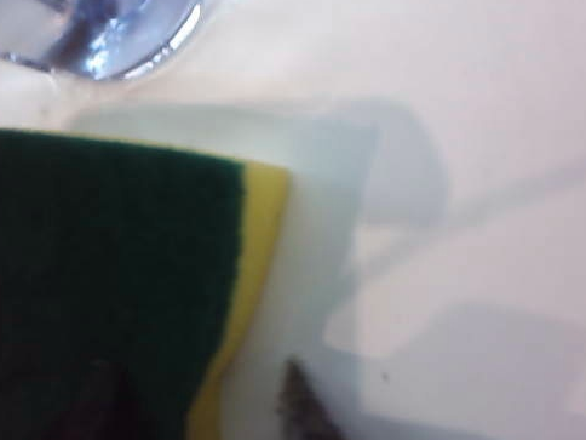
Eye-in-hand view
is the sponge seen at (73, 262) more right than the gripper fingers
No.
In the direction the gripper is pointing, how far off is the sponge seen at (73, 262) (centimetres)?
1.3
